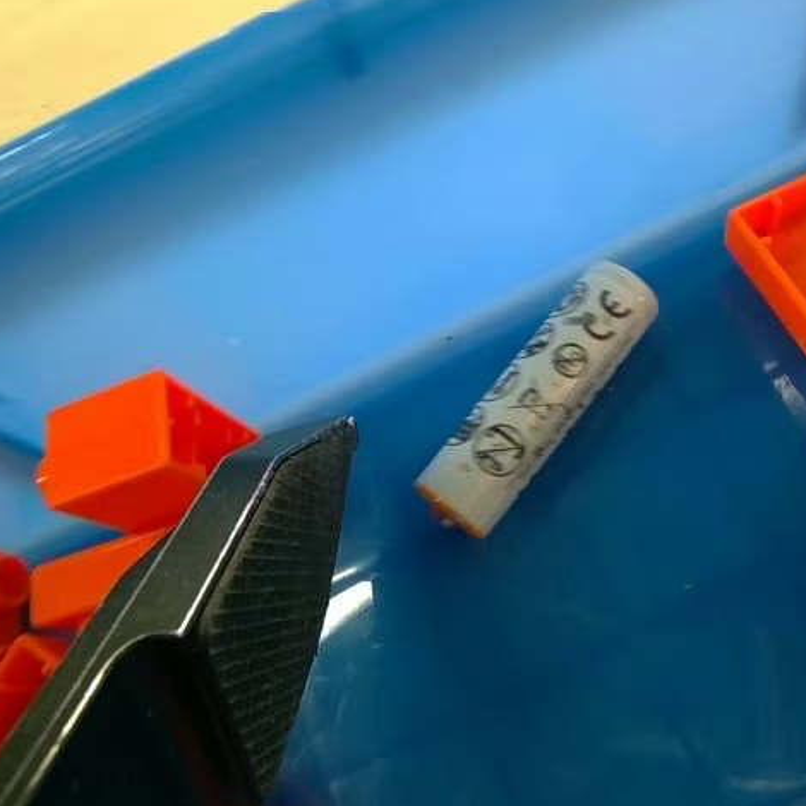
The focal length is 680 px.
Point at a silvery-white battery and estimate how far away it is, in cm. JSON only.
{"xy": [506, 436], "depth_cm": 11.0}
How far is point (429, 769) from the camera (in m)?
0.100
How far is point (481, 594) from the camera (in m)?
0.111
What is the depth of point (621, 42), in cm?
9.7
